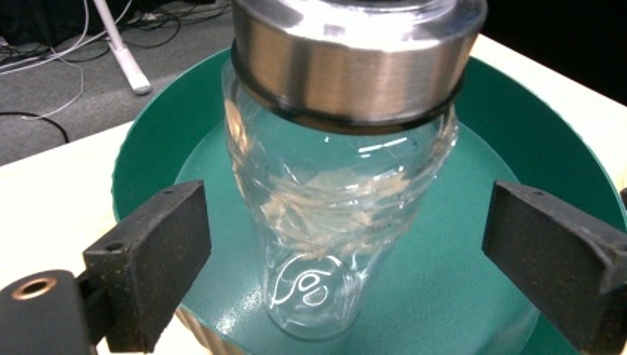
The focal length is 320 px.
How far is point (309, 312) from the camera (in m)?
0.140
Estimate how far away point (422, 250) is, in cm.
21.7
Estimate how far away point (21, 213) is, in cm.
24.8
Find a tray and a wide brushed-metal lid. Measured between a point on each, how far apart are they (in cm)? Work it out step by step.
Tray: pixel (445, 305), depth ≈ 19.4 cm
Wide brushed-metal lid: pixel (345, 62), depth ≈ 5.1 cm
Offset in the image plane ≈ 12.2 cm
Depth offset = 19.4 - 5.1 = 14.3 cm
Total distance = √(offset in the image plane² + depth offset²) = √(12.2² + 14.3²) = 18.8 cm
